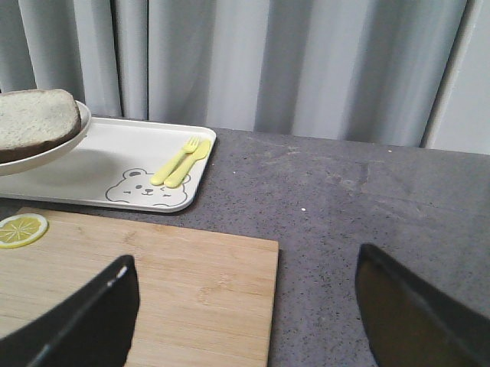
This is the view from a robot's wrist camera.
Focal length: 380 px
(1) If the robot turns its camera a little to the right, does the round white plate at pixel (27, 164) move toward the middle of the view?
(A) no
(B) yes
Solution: A
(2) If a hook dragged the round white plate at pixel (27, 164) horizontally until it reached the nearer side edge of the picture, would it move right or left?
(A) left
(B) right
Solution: A
